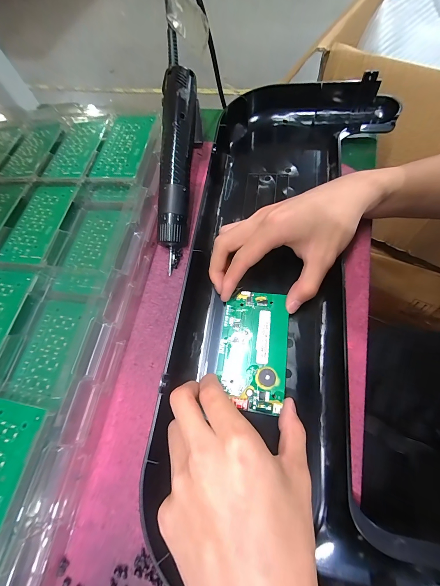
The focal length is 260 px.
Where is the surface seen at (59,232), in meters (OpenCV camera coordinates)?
(-0.175, -0.066, 0.289)

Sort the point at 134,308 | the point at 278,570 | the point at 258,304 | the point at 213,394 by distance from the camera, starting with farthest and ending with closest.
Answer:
the point at 134,308
the point at 258,304
the point at 213,394
the point at 278,570

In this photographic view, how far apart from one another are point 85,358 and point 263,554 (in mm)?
183

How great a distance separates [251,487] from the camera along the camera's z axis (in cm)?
14.0

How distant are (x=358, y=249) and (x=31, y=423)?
33.5cm

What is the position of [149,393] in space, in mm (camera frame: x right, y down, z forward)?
(-65, 92, 244)

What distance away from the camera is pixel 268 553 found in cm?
12.8

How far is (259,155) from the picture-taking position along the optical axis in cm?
34.5

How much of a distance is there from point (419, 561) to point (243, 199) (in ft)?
1.10

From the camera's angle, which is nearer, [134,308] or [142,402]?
[142,402]

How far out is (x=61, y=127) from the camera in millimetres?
373

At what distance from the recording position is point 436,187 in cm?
26.1

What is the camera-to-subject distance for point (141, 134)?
0.33m

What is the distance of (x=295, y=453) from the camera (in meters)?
0.18

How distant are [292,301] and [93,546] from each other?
0.25 metres

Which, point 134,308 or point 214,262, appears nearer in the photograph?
point 214,262

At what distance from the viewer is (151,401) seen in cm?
24.2

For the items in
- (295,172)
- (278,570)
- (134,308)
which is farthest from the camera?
(295,172)

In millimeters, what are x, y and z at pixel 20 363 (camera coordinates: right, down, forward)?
(-185, 66, 246)

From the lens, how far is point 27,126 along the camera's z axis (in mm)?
383

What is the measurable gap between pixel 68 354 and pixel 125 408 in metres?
0.07

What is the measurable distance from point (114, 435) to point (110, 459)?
18 millimetres
